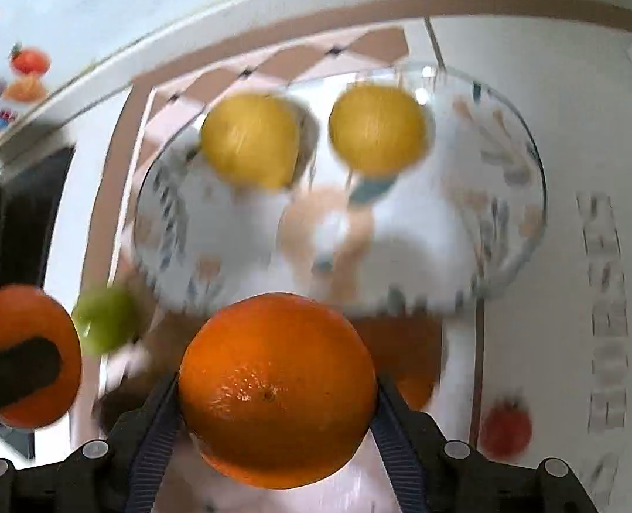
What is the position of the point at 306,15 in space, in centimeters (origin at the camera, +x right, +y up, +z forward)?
(-0.3, 23.0, 29.0)

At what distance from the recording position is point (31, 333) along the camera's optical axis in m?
0.095

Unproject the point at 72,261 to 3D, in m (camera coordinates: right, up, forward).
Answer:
(-0.245, -0.001, 0.308)

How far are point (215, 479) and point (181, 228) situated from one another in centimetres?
18.3

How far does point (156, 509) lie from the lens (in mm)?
210

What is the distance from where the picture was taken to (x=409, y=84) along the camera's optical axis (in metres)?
0.212

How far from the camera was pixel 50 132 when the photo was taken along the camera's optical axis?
41.7 cm

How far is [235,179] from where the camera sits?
0.212 meters

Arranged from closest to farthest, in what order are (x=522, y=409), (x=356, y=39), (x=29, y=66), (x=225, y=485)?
(x=522, y=409), (x=225, y=485), (x=356, y=39), (x=29, y=66)

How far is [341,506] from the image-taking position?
177mm

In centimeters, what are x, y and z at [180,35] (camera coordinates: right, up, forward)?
(-13.0, 23.1, 30.3)

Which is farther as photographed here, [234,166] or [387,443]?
[234,166]

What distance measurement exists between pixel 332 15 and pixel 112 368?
0.367m

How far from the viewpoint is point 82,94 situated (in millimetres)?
360

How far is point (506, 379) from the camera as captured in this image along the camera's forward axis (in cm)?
17.1

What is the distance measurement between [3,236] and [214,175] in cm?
29.1

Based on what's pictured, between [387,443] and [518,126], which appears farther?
[518,126]

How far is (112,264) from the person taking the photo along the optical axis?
11.21 inches

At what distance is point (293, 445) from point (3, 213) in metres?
0.442

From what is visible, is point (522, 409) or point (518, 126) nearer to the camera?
point (522, 409)

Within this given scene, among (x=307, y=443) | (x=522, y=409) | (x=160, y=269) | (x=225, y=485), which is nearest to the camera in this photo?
(x=307, y=443)

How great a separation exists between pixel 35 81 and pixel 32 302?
427mm

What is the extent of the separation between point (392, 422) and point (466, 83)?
7.87 inches
